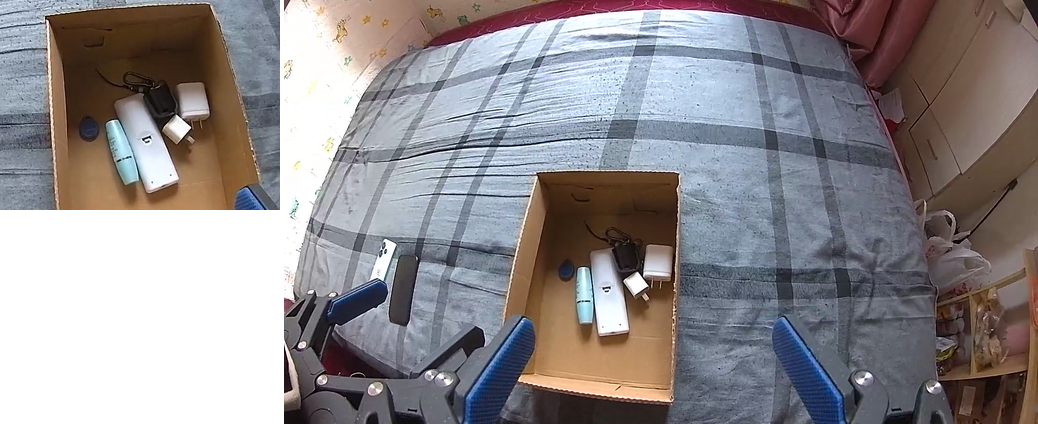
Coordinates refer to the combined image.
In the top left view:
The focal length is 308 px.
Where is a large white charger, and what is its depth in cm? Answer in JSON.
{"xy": [193, 100], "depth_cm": 41.9}
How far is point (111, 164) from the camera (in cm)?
41.2
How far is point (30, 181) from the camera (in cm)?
40.5
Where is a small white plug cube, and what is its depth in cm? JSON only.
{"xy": [176, 129], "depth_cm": 40.2}
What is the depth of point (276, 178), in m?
0.40
